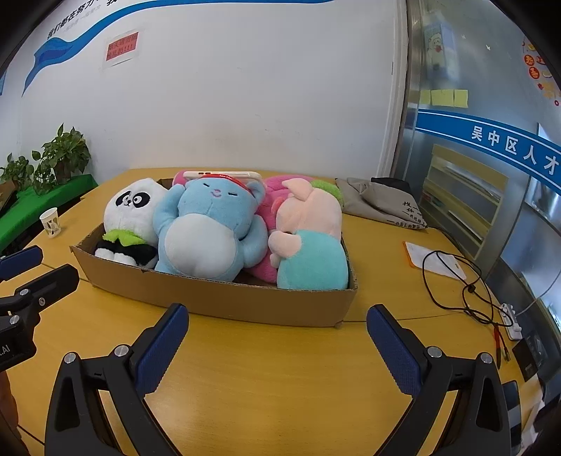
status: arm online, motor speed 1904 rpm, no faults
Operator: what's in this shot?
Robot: A shallow cardboard box full of plush toys on a yellow-orange table, with black and blue gripper fingers at the edges of the view.
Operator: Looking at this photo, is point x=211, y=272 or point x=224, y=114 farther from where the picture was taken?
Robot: Point x=224, y=114
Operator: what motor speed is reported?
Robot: 1904 rpm
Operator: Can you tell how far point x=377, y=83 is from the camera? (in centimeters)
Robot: 66.2 cm
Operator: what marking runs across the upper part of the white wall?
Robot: a blue wavy stripe
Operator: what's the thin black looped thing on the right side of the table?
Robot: a cable
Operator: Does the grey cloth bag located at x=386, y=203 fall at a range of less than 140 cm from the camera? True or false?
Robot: True
